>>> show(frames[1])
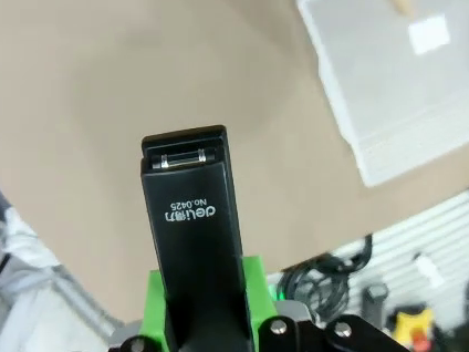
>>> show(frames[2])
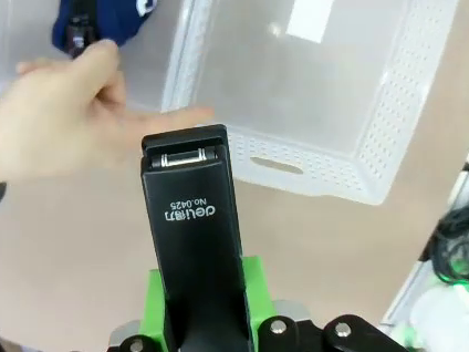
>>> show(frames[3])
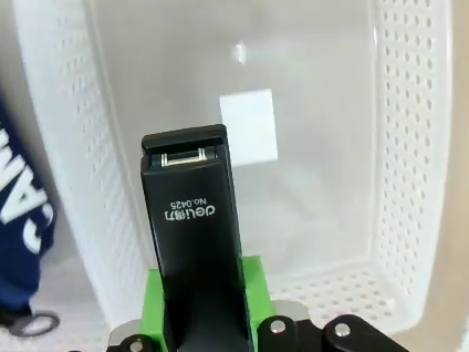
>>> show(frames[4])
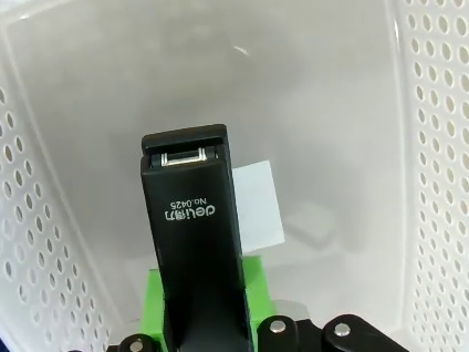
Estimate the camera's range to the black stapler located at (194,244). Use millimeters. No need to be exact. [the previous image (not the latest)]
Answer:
128 mm.
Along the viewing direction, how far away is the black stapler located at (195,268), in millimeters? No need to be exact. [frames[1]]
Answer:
I'd say 130 mm.
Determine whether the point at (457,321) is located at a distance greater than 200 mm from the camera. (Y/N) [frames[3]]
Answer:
Y
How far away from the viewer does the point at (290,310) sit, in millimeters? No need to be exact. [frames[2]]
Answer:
The point at (290,310) sits about 123 mm away.
